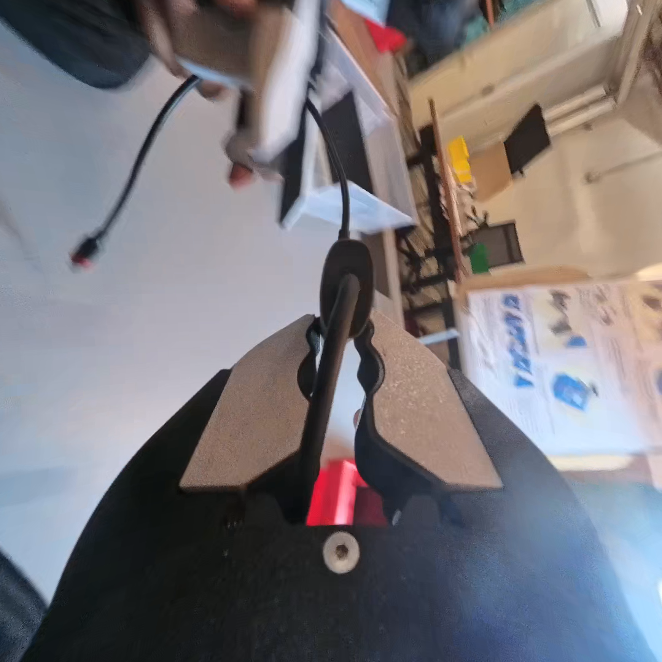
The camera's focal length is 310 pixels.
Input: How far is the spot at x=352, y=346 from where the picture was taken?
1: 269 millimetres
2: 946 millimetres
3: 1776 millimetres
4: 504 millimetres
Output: 4
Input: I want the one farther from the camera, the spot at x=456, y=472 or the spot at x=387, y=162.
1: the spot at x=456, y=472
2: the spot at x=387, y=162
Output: 2
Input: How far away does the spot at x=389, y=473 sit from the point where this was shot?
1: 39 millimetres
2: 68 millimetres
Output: 2
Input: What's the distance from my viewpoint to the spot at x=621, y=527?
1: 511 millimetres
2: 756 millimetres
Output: 1
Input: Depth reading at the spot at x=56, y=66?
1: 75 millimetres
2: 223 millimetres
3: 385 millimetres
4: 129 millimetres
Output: 2
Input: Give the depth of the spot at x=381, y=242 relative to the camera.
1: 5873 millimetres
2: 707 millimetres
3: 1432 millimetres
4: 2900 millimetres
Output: 2
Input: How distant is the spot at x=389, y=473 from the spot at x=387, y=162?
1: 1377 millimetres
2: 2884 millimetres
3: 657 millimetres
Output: 3
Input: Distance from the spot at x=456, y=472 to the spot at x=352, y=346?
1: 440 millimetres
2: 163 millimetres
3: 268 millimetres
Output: 1
